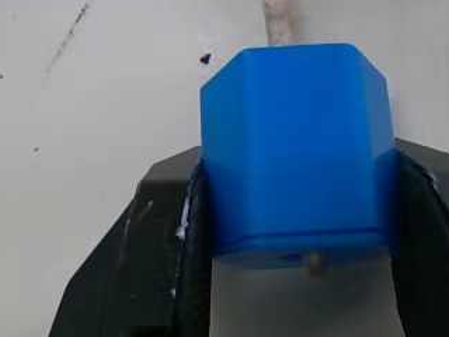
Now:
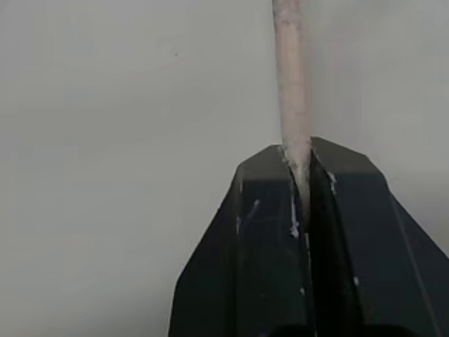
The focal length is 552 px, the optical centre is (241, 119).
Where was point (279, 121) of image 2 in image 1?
hidden
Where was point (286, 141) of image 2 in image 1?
hidden
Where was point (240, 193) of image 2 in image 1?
on the gripper
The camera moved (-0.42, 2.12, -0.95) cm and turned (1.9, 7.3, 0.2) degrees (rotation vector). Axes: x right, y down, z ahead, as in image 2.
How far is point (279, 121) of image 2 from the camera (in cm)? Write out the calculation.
In image 1: hidden, so can't triangulate
Estimated depth ≈ 10.4 cm
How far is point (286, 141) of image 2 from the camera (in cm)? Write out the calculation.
In image 1: hidden, so can't triangulate
Estimated depth ≈ 9.7 cm
